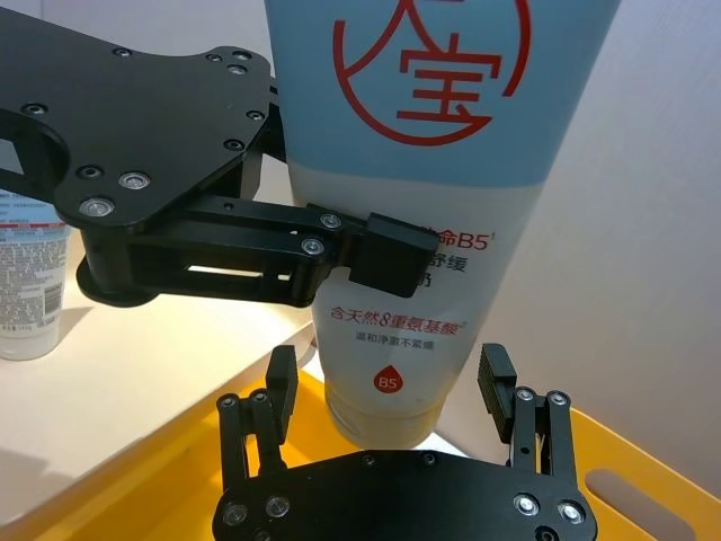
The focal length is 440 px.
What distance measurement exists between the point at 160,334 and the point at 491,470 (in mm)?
409

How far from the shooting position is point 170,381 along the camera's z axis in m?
0.40

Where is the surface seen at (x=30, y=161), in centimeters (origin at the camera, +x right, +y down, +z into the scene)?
(-8.9, -2.9, 11.7)

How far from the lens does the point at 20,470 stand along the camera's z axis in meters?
0.30

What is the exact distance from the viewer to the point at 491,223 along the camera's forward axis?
0.345ft

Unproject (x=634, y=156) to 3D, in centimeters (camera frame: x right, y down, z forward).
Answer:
(18.4, -7.7, 29.6)

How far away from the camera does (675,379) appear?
32.4 centimetres

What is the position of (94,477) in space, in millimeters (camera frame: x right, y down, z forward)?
(-144, 111, 236)

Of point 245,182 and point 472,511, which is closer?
point 472,511

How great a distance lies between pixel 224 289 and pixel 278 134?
0.06 m

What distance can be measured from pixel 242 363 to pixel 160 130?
353 mm

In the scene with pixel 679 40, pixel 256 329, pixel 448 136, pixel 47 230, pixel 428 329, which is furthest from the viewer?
pixel 256 329

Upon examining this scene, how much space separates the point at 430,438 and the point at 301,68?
0.42 m

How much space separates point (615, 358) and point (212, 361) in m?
0.35

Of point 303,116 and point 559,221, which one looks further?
point 559,221

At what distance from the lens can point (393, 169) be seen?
9.8cm

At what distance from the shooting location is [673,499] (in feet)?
1.08

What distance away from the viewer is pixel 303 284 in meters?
0.12

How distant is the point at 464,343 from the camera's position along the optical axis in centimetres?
13.5

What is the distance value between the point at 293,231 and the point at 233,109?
0.163ft

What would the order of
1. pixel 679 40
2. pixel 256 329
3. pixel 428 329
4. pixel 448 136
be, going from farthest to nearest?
pixel 256 329 > pixel 679 40 > pixel 428 329 > pixel 448 136

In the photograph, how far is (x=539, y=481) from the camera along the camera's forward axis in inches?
3.86

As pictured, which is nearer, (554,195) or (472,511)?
(472,511)
